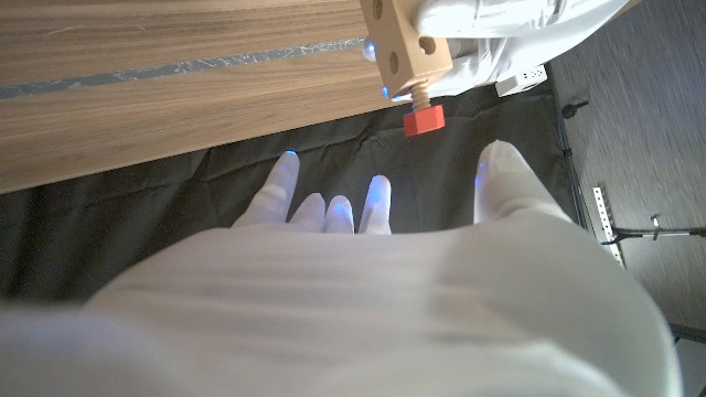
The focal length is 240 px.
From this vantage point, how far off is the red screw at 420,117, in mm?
roughly 150 mm
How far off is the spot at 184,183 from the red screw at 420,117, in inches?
roughly 21 in
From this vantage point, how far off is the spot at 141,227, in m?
roughly 0.49 m
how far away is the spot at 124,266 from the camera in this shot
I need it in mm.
roughly 471 mm
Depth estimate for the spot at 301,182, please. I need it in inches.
roughly 23 in
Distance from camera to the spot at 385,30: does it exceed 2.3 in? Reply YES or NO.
YES
